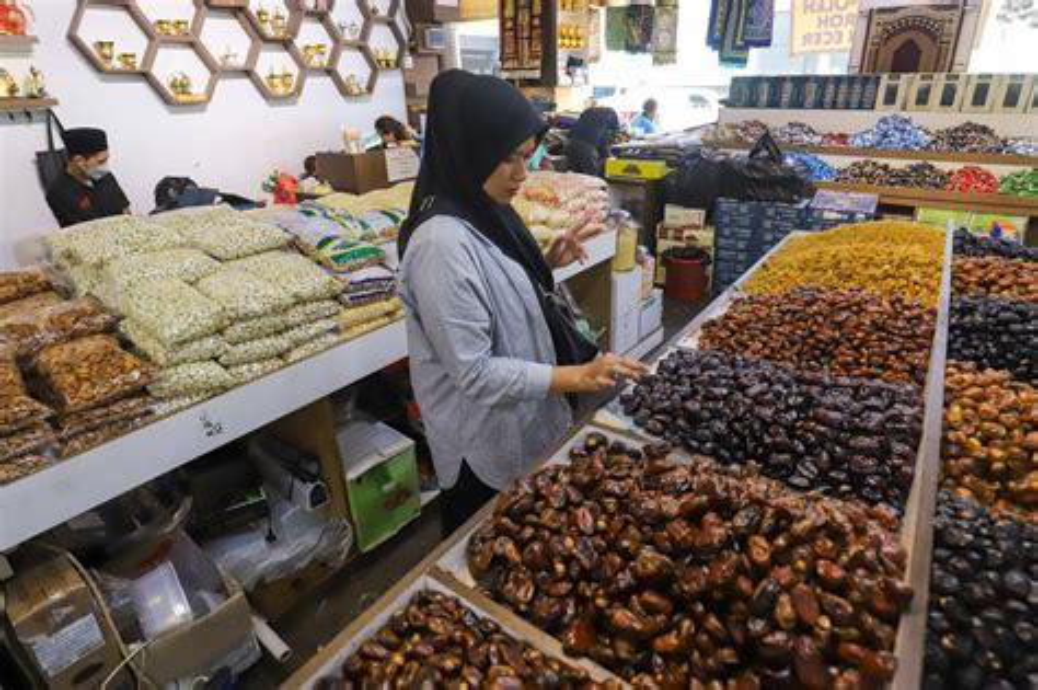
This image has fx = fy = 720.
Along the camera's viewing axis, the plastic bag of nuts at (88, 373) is 5.4 ft out.
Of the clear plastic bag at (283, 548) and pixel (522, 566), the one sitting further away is the clear plastic bag at (283, 548).
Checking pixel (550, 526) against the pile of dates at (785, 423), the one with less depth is pixel (550, 526).
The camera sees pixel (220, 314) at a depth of 6.0 ft.
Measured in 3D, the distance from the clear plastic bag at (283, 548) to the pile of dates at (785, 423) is 4.9 ft.
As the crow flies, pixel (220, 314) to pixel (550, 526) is 3.5 ft.
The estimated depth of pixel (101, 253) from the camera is 6.5 ft.
